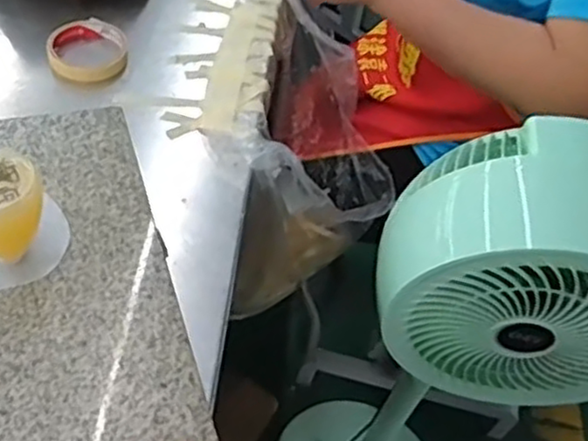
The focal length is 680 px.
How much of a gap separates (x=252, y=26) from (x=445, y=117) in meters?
0.28

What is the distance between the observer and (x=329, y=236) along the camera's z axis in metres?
0.91

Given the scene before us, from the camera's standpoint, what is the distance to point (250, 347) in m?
1.35

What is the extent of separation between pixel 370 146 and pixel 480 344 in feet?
1.21

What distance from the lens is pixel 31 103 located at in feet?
2.26

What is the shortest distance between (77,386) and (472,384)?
41.1 centimetres

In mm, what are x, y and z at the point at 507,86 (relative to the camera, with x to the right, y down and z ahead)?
(212, -134, 775)

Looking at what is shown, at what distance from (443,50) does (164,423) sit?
1.715 ft

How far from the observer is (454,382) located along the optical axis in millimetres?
701

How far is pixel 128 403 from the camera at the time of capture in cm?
45.8

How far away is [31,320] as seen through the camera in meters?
0.49

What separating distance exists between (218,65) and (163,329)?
1.214ft

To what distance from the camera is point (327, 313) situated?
156.5 centimetres

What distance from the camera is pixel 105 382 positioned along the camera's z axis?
1.525 ft

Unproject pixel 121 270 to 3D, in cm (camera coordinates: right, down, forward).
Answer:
(-14.1, 4.0, 53.4)

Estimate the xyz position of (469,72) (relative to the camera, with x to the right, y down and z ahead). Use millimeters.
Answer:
(178, -152, 786)

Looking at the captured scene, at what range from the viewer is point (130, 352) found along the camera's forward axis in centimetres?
48.5

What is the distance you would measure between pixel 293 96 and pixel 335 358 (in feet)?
1.88
